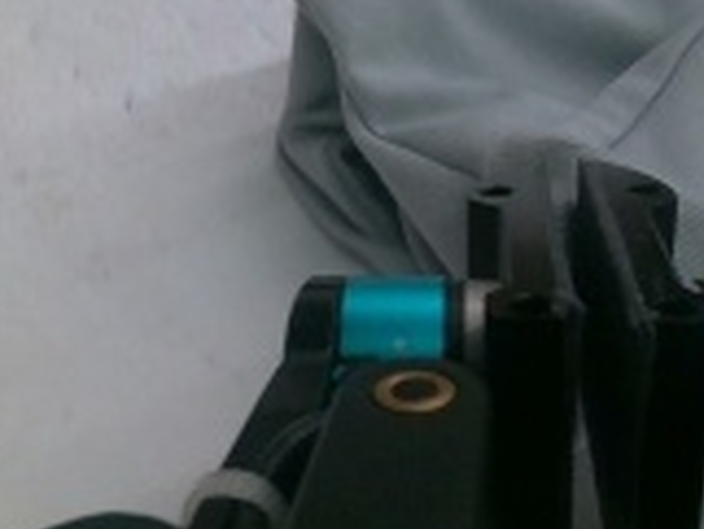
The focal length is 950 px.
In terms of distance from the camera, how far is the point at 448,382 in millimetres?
76

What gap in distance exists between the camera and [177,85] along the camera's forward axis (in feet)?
0.690

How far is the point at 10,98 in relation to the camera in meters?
0.203

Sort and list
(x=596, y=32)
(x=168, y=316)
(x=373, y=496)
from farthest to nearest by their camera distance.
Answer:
1. (x=596, y=32)
2. (x=168, y=316)
3. (x=373, y=496)

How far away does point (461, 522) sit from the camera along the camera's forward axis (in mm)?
60

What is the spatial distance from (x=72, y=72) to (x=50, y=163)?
28 mm

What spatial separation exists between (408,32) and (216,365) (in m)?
0.073

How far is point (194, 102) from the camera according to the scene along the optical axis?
20.7 cm

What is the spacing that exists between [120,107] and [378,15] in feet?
0.193

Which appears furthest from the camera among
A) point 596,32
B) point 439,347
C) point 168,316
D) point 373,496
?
point 596,32

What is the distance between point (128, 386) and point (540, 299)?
0.096 metres

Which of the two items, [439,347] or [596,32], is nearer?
[439,347]

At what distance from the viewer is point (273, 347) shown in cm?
17.0

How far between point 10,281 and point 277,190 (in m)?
0.051

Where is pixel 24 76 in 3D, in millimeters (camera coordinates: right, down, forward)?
(-68, -40, 208)

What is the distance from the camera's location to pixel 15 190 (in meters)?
0.187

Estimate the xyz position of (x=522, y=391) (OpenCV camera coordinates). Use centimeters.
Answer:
(1.5, 1.1, 8.3)

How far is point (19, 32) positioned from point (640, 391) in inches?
7.01

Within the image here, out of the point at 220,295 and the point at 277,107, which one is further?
the point at 277,107

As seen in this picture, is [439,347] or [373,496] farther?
[439,347]

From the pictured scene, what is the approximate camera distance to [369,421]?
7.2 centimetres

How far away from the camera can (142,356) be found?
0.546ft

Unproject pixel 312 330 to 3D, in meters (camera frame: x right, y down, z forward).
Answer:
(-0.003, 0.006, 0.090)
